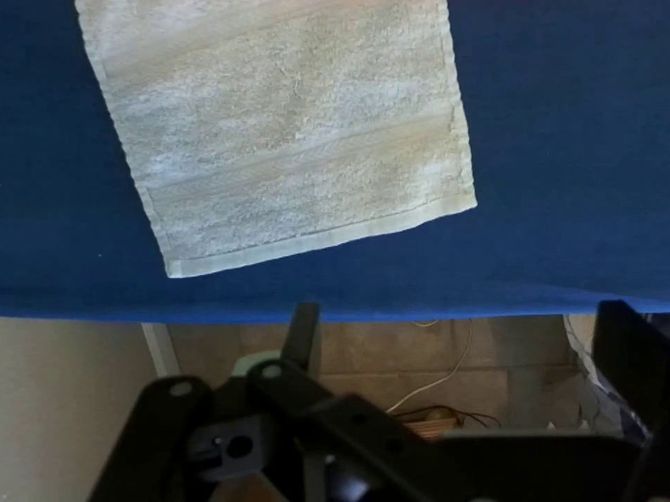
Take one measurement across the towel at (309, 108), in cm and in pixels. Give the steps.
Physical size ≈ 23.6 cm
Edge pixels: (120, 140), (457, 84)
Size in the image = √((457 − 120)² + (140 − 84)²) = 342 px
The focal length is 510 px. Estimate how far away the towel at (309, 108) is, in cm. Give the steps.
Depth = focal length × physical size / size in the image = 510 × 23.6 / 342 = 35.2 cm
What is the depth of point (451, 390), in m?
1.502
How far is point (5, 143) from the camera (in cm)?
37.0
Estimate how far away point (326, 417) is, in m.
0.091
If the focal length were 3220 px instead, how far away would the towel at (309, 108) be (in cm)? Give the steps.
Depth = focal length × physical size / size in the image = 3220 × 23.6 / 342 = 222.2 cm
